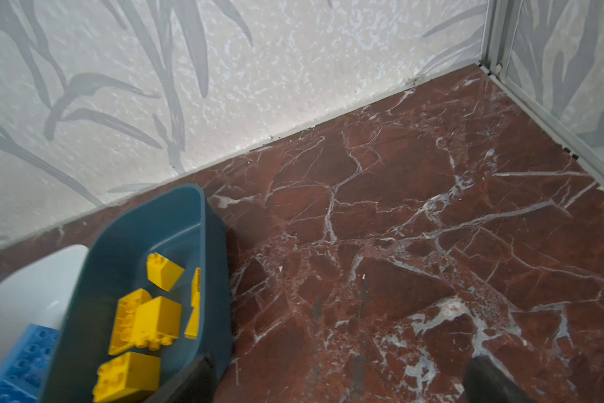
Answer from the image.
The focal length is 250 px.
Measured along the approach axis, the fingertips are short of the teal tub seen at x=114, y=245 by 23.1 centimeters.
